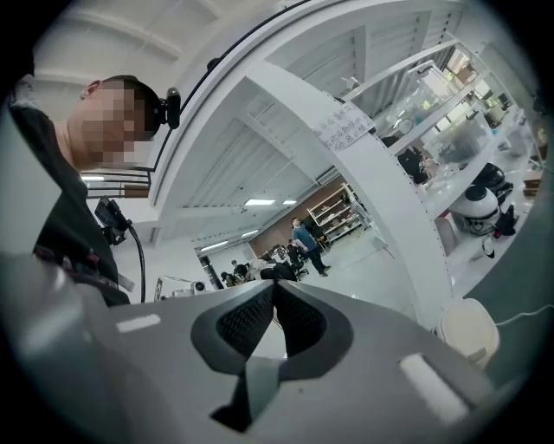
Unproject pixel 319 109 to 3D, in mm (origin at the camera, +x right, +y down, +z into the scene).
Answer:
(236, -624, 600)

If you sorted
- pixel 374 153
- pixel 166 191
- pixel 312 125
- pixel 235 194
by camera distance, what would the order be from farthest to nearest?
pixel 235 194
pixel 166 191
pixel 312 125
pixel 374 153

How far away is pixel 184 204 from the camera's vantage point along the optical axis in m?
2.27

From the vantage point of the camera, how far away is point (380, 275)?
1.94 metres

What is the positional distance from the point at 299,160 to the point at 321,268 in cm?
296.1

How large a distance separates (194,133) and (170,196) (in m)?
1.00

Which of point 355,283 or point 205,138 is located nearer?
point 205,138

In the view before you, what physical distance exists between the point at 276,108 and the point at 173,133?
54.97 inches

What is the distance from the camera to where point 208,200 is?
2.68 metres

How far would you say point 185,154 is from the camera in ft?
3.96

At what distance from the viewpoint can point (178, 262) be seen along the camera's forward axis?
292.7 centimetres

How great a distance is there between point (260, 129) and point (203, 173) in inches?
44.69

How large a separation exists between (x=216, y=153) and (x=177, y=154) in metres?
0.60

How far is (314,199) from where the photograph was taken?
498.4 centimetres

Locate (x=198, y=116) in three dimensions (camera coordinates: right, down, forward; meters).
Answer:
(-0.848, -1.094, 1.055)

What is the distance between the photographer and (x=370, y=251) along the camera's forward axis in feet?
9.56

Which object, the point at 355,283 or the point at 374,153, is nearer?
the point at 374,153

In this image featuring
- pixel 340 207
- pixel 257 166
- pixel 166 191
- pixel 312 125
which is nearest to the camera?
pixel 312 125

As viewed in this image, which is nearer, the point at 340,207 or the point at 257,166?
the point at 257,166

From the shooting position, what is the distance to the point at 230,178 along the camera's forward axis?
2470mm

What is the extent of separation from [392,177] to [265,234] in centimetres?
479.0

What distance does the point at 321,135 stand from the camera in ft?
2.03

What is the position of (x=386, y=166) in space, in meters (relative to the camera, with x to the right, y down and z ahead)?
(0.525, -0.259, 0.505)
